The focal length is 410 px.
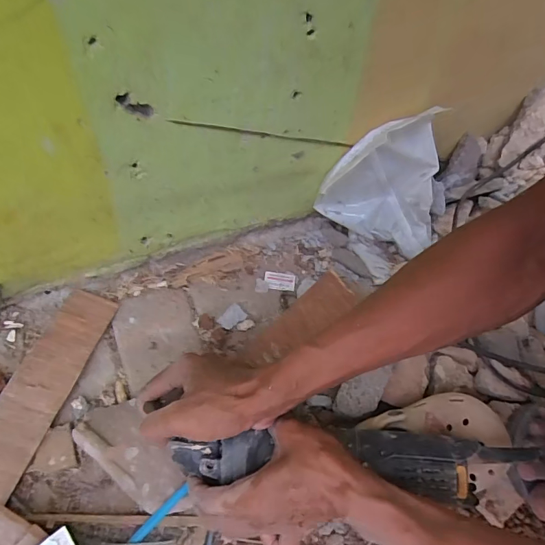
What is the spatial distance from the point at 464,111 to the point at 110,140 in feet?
1.556

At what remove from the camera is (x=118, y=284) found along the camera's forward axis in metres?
0.541

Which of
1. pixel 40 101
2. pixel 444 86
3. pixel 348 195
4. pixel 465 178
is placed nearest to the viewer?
pixel 40 101

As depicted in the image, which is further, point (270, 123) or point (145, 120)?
point (270, 123)

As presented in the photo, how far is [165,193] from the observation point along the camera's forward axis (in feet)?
1.524

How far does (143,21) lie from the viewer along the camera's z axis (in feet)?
1.080

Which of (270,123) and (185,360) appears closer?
(185,360)

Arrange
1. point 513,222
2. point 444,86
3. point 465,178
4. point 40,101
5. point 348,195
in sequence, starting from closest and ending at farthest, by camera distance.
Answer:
point 513,222 < point 40,101 < point 444,86 < point 348,195 < point 465,178

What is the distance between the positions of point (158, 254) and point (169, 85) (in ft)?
0.756

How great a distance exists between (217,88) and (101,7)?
0.382 feet

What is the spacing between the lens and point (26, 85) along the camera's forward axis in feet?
1.048

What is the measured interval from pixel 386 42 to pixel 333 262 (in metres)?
0.289

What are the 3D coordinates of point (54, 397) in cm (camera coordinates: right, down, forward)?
(-23.1, 13.2, 43.5)

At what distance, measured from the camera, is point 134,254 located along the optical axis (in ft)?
1.713

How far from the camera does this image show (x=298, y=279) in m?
0.580

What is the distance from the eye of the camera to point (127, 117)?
1.235 feet

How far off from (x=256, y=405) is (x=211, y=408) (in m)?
0.035

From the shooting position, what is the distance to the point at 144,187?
44.7cm

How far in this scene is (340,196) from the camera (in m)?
0.590

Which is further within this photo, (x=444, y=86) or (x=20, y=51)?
(x=444, y=86)

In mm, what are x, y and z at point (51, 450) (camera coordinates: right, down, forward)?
(-222, 178, 411)

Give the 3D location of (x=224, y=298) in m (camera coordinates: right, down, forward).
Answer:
(-0.063, 0.034, 0.545)

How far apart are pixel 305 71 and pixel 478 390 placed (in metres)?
0.396
